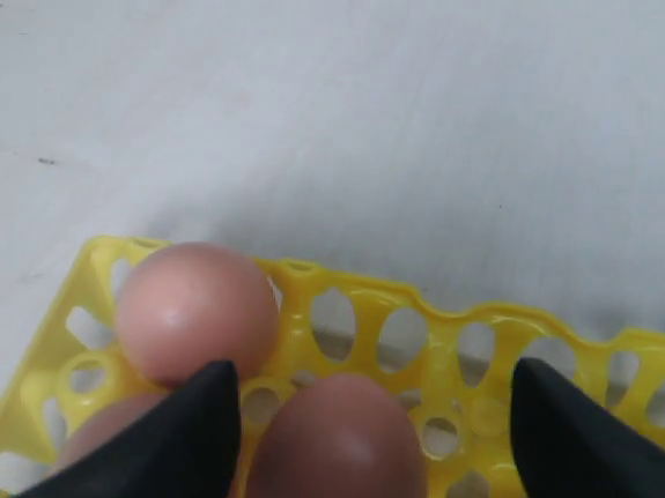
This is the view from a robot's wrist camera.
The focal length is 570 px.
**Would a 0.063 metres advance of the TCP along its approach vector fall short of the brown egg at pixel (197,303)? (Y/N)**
N

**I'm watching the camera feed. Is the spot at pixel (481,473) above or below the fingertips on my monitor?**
Below

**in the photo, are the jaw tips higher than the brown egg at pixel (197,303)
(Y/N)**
N

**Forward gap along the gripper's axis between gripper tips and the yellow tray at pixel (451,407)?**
2 inches

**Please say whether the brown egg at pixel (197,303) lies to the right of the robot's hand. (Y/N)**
N

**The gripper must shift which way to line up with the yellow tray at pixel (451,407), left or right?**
Right

